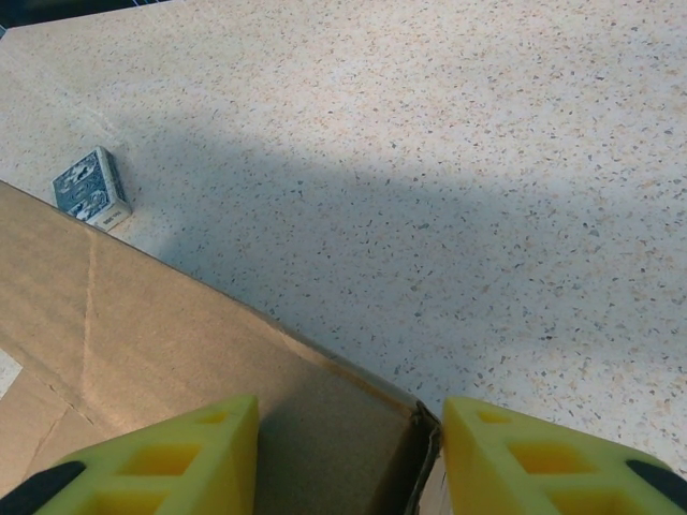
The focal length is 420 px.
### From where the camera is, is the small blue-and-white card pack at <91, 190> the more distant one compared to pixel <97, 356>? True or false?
True.

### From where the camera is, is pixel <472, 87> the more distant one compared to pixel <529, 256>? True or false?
True.

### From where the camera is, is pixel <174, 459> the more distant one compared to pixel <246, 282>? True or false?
False.

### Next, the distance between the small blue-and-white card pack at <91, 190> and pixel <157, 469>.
39 cm.

